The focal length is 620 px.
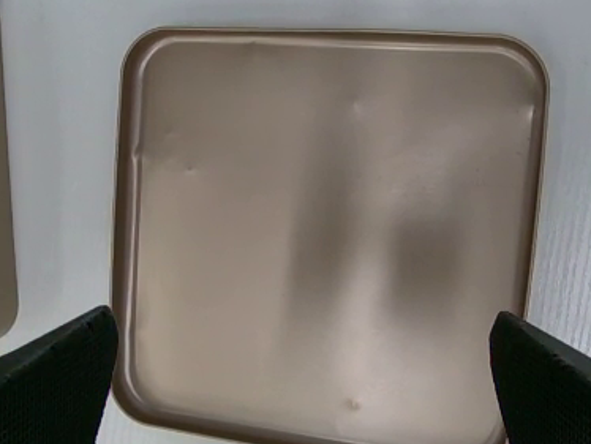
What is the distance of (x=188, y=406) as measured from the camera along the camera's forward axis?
0.297 m

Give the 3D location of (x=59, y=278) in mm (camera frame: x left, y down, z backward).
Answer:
(118, 29, -312)

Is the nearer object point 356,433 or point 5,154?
point 356,433

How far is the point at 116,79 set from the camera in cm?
29.8

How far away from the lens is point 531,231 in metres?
0.252

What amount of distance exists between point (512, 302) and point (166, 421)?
0.171 metres

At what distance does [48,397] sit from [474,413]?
20.2 cm

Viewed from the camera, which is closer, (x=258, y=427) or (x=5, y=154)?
(x=258, y=427)

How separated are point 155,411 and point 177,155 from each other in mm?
125

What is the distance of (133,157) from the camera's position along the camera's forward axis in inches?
11.63

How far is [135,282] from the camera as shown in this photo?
0.300m

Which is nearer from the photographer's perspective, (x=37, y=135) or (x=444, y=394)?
(x=444, y=394)

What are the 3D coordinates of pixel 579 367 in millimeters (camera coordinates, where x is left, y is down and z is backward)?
(-49, 25, -104)

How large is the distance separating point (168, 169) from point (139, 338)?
0.274 ft

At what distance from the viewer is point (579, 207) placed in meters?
0.249

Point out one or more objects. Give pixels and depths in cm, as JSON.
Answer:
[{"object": "lid", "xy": [326, 234], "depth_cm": 27.5}]

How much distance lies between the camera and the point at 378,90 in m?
0.265

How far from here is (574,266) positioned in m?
0.250
